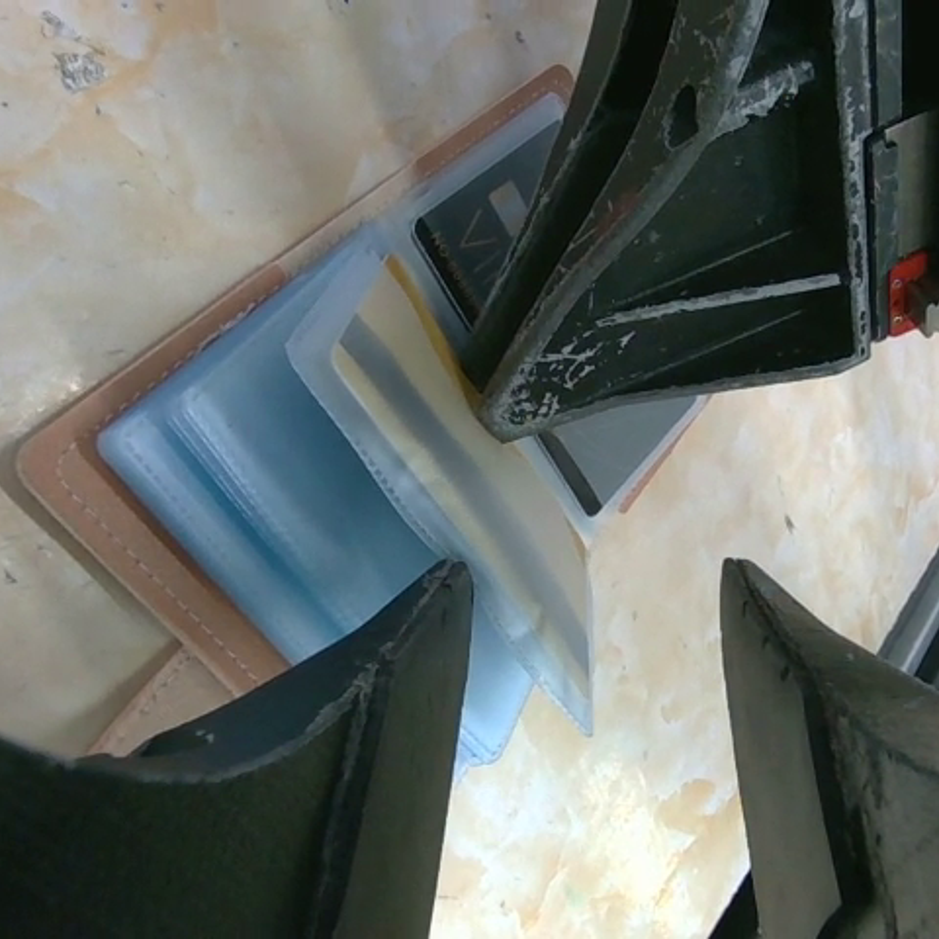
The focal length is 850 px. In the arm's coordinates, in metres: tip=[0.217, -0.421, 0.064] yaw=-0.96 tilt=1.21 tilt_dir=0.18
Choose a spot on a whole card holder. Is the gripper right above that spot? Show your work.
Whole card holder: at (63, 501)
Spot straight below the gripper: (485, 580)
Gap right in the image ~ -0.070 m
Gap up in the image ~ 0.011 m
Image right, in the arm's axes = (cos(yaw), sin(yaw)) = (cos(-0.96), sin(-0.96)) = (0.574, -0.819)
Image up, in the arm's axes = (-sin(yaw), cos(yaw)) = (0.819, 0.574)
Move = gap right * image right + gap up * image up = -0.070 * (0.574, -0.819) + 0.011 * (0.819, 0.574) = (-0.031, 0.064) m
Target = tip + move = (0.217, -0.421) + (-0.031, 0.064) = (0.186, -0.357) m
Distance to move = sqrt((-0.031)**2 + 0.064**2) = 0.071 m
Lined up (within 0.02 m)? 0.071 >= 0.02, so no
